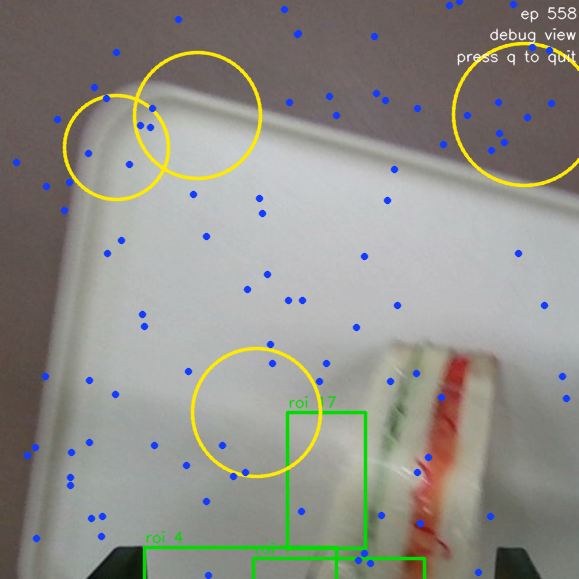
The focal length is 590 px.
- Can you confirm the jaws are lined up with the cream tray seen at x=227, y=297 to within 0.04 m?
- no
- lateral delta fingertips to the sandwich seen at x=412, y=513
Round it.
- 0.03 m to the right
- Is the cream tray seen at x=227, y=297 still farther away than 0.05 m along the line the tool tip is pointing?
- yes
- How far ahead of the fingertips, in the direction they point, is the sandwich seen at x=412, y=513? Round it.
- ~0.04 m
